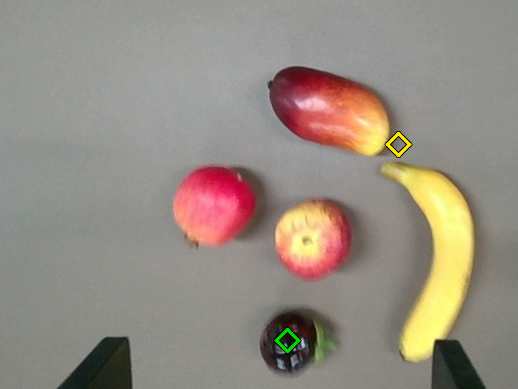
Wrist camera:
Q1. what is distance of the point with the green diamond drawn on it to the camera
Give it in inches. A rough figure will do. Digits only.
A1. 20

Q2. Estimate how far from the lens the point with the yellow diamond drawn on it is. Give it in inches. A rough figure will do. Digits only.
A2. 19

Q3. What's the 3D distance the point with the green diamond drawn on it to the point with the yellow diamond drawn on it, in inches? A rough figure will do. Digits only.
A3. 9

